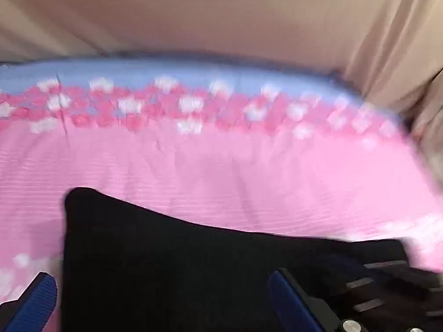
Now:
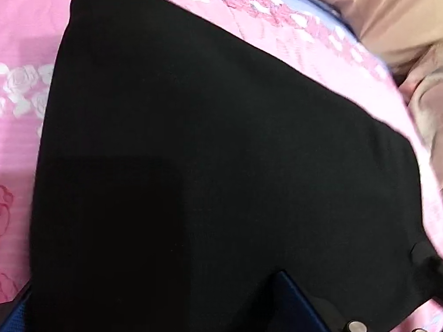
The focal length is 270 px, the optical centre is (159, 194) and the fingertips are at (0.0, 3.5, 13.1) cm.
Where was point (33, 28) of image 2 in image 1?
[41, 209]
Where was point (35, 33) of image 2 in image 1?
[43, 216]
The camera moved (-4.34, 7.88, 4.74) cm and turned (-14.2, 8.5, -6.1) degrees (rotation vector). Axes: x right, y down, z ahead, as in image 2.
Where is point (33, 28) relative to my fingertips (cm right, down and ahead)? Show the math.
In image 1: (41, 209)
Lens distortion: too large to triangulate
Estimated depth ≈ 17.0 cm
Right of the camera ≈ -10.2 cm
Down from the camera ≈ -13.4 cm
From the fingertips = (right, down, depth) − fingertips = (-10.2, -13.4, 17.0) − (0.0, 3.5, 13.1) = (-10.2, -16.9, 3.9) cm
Between the fingers? no
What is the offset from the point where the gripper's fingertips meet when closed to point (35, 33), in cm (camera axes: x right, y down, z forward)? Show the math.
In image 1: (43, 216)
Lens distortion: too large to triangulate
Estimated depth ≈ 16.8 cm
Right of the camera ≈ -9.8 cm
Down from the camera ≈ -12.7 cm
From the fingertips = (right, down, depth) − fingertips = (-9.8, -12.7, 16.8) − (0.0, 3.5, 13.1) = (-9.8, -16.2, 3.7) cm
Between the fingers? no
